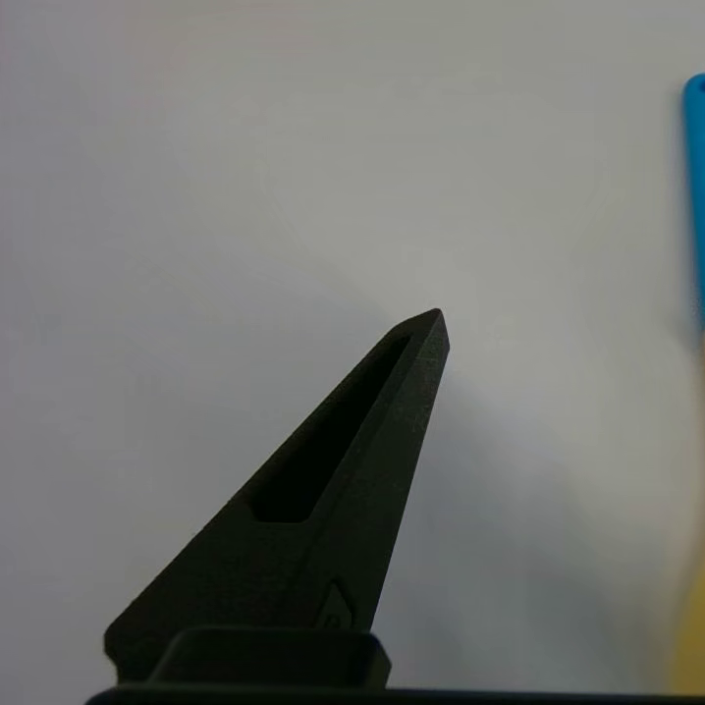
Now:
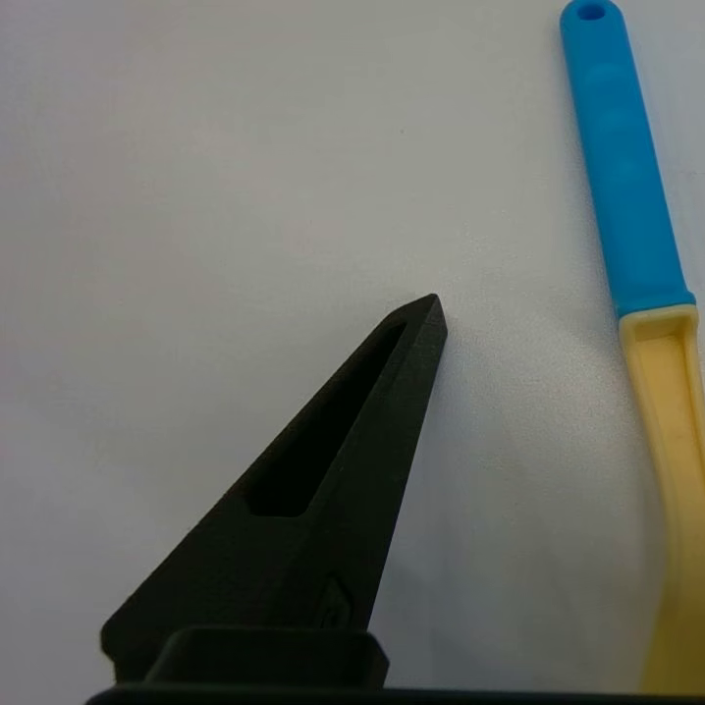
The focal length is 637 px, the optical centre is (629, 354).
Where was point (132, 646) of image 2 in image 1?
on the gripper
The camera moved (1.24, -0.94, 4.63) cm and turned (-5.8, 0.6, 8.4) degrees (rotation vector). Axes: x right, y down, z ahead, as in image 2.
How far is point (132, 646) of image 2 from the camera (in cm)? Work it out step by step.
Same point in image 1: it moves with the camera, so can't triangulate
Estimated depth ~ 6.2 cm
